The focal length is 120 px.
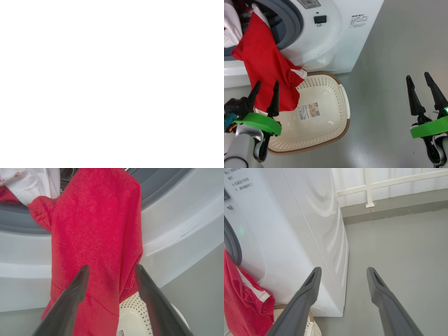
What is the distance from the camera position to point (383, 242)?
2.418 feet

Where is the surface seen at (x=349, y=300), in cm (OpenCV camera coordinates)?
(6.0, 20.8, 48.0)

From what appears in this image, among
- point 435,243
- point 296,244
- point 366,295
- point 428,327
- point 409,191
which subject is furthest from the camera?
point 409,191

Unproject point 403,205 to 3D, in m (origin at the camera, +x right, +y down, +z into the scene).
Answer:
(0.540, -0.368, 0.922)

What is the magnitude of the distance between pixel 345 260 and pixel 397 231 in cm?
45.1

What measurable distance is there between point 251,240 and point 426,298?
552 millimetres

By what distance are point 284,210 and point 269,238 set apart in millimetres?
61

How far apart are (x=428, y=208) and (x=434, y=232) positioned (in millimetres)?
316

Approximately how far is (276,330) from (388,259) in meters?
0.634

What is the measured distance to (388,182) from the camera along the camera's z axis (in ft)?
3.205

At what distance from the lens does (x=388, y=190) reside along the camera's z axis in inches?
43.19

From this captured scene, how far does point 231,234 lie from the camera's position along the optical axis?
24.5 centimetres

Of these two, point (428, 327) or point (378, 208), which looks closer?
point (428, 327)

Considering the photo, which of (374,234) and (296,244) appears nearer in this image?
(296,244)

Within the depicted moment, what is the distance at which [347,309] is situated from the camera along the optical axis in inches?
17.72

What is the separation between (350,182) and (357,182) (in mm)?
54

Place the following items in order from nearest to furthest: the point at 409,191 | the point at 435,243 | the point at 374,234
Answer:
the point at 435,243
the point at 374,234
the point at 409,191

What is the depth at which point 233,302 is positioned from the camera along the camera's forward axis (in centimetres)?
29.1

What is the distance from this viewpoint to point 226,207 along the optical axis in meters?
0.202

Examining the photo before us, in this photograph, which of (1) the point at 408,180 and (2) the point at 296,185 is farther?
(1) the point at 408,180

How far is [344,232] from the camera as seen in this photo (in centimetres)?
66.4

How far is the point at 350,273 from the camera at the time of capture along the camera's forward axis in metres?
0.601

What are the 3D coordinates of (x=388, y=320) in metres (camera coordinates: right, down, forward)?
(0.030, 0.039, 0.062)
